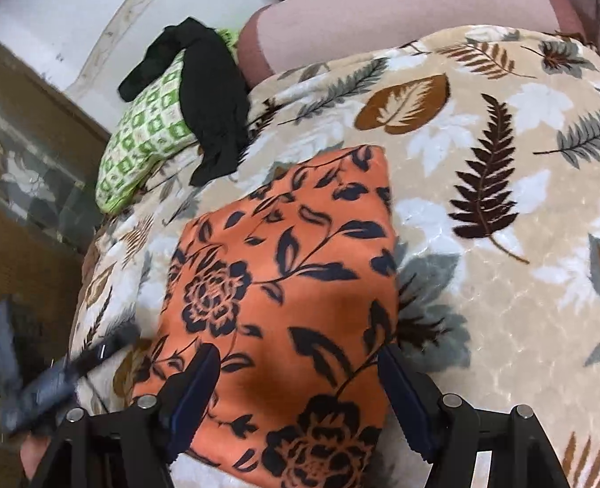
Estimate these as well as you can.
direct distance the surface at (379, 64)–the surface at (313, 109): 14.2 centimetres
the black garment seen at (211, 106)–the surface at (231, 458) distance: 54.0 centimetres
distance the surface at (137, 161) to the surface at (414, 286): 63.2 centimetres
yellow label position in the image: Yellow label not found
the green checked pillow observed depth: 50.5 centimetres
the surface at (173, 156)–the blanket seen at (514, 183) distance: 62.8 centimetres
